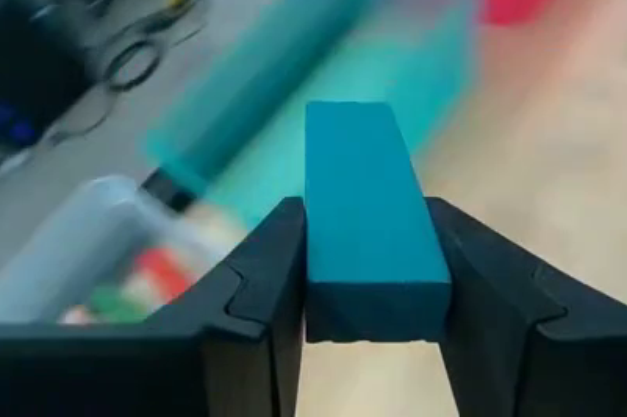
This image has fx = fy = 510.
Input: depth from camera for the larger blue brick
Answer in inches. Round it. Leave out the unit.
Output: 3
Input: how wide would u say the larger blue brick is
Answer in inches. Round it. Leave out the unit.
Output: 1
